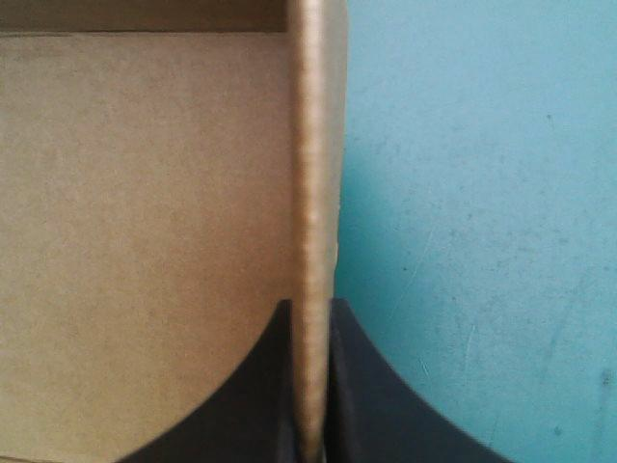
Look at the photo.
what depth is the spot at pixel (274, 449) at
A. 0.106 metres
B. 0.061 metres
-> B. 0.061 metres
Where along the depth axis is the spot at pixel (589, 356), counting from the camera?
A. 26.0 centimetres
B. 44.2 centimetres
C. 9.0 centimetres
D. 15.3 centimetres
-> A. 26.0 centimetres
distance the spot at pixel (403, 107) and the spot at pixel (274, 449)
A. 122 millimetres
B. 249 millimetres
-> B. 249 millimetres
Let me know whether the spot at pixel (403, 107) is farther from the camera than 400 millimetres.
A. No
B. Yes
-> A. No
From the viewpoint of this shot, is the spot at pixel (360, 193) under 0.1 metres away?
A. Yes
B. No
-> B. No
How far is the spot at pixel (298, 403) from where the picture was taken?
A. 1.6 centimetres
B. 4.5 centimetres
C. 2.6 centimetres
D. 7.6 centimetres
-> D. 7.6 centimetres
